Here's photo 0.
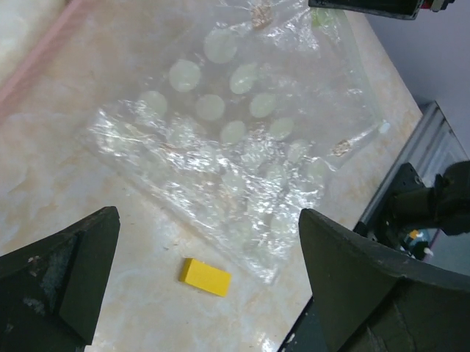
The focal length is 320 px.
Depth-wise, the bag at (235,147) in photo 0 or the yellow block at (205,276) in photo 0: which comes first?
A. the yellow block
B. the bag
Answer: A.
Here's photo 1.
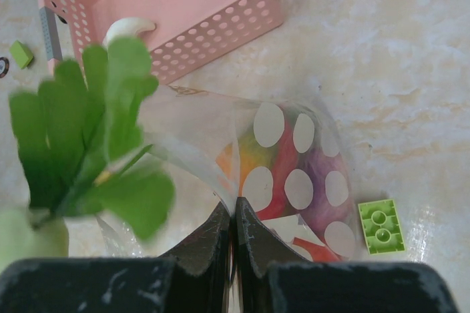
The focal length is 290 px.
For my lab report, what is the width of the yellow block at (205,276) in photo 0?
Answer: 0.026 metres
